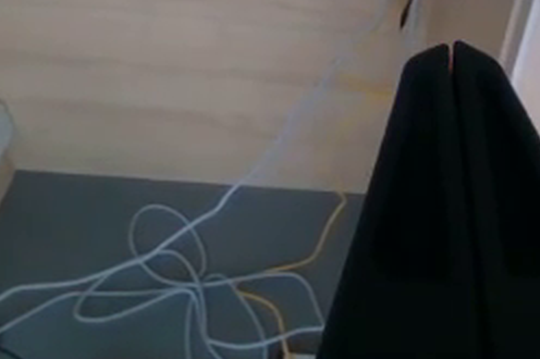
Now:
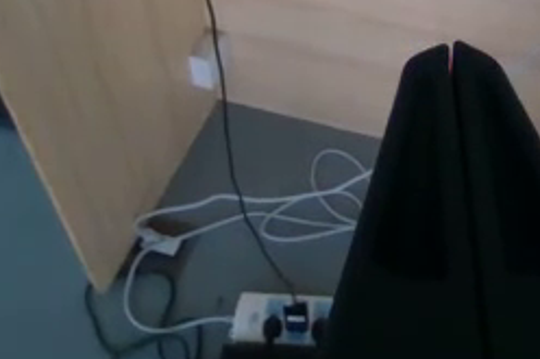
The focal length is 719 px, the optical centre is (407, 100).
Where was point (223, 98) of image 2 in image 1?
[17, 170]
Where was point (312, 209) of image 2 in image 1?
[134, 278]
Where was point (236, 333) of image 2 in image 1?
out of view
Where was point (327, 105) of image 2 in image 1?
[137, 158]
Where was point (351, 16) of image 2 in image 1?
[132, 65]
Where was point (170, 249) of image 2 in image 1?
out of view
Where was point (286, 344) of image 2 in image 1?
out of view
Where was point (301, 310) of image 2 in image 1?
out of view
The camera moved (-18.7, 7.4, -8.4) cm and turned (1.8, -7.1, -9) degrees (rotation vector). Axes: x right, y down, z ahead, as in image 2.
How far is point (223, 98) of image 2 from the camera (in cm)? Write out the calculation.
In image 1: (17, 170)
Lens distortion: small
With the camera's turn undone = (17, 170) rotated by (-1.8, 7.1, 9) degrees = (117, 136)
Shift in x = 117 - 223 = -106 px
Pixels from centre = 117 - 407 = -290 px
Depth = (focal length * move right - pixels from centre * move ahead) / shift = (719 * (-18.7) - (-290) * (-8.4)) / (-106) = (-13445.3 - 2436) / (-106) = -15881.3 / (-106) = 149.8 cm
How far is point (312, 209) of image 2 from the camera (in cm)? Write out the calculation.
In image 1: (134, 278)
Lens distortion: small
With the camera's turn undone = (134, 278) rotated by (-1.8, 7.1, 9) degrees = (205, 258)
Shift in x = 205 - 312 = -107 px
Pixels from centre = 205 - 407 = -202 px
Depth = (focal length * move right - pixels from centre * move ahead) / shift = (719 * (-18.7) - (-202) * (-8.4)) / (-107) = (-13445.3 - 1696.8) / (-107) = -15142.1 / (-107) = 141.5 cm
